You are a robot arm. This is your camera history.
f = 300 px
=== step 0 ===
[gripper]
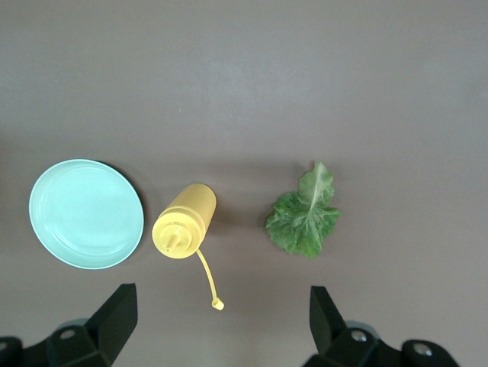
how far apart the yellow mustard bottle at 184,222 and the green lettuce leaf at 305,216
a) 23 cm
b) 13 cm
a) 23 cm
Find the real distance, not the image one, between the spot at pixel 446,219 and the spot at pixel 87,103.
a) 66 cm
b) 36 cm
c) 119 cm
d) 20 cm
a) 66 cm
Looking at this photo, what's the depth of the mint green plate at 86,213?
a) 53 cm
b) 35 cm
a) 53 cm
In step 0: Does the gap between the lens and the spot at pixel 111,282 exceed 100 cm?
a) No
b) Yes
a) No
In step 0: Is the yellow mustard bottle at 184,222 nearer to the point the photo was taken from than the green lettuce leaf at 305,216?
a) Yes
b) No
a) Yes
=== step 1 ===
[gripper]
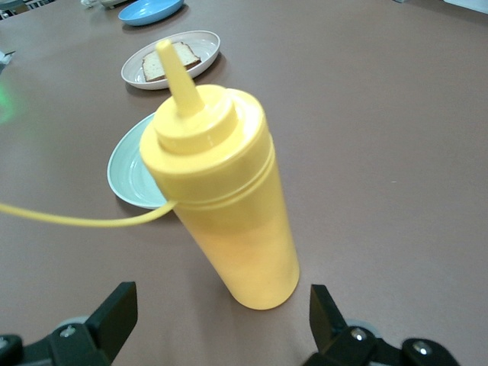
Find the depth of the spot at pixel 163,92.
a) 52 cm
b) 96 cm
a) 52 cm
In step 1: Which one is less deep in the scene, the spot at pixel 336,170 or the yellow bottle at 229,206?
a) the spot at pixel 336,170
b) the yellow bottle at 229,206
b) the yellow bottle at 229,206
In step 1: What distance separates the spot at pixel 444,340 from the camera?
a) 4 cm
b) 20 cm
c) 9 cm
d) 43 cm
b) 20 cm
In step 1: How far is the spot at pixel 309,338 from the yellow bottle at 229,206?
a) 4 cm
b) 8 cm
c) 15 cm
c) 15 cm
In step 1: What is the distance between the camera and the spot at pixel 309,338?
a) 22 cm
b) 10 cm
a) 22 cm
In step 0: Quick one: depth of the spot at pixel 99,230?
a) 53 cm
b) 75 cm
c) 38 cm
a) 53 cm
